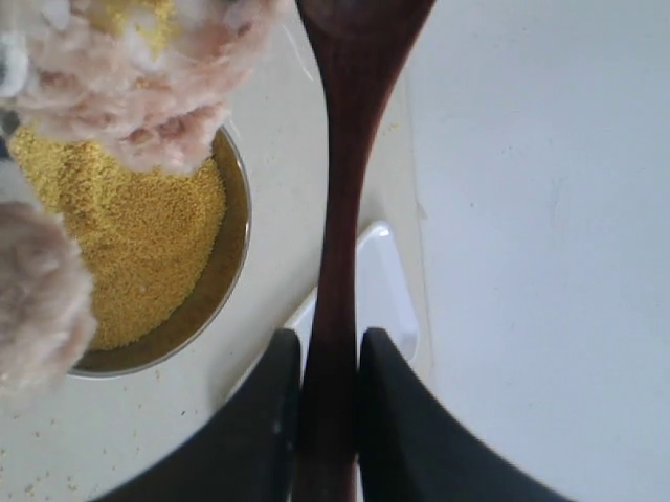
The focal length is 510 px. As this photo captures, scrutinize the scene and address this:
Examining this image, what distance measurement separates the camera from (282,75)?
39.7 cm

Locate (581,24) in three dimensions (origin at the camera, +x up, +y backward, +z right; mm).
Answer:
(167, -426, 203)

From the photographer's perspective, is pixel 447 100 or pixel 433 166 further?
pixel 433 166

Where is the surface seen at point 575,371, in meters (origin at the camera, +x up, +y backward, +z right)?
(-0.152, -0.553, 0.258)

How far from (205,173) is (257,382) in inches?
8.44

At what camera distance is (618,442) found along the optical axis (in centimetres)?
55.0

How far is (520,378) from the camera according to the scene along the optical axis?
602mm

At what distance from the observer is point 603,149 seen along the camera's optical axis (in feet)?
1.48

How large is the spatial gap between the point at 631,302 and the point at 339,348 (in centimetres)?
47.6

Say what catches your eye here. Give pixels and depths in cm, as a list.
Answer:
- dark wooden spoon [340,241]: 10.6 cm
- white tray [389,303]: 56.9 cm

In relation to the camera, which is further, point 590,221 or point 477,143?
point 477,143

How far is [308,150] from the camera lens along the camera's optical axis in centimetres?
43.2

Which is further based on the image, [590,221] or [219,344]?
[590,221]

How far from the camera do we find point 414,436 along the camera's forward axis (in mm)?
75

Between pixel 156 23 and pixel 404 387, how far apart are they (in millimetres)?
119

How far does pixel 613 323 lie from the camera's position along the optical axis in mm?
505

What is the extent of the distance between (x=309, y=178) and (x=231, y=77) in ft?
0.88

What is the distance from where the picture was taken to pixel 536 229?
0.52 metres
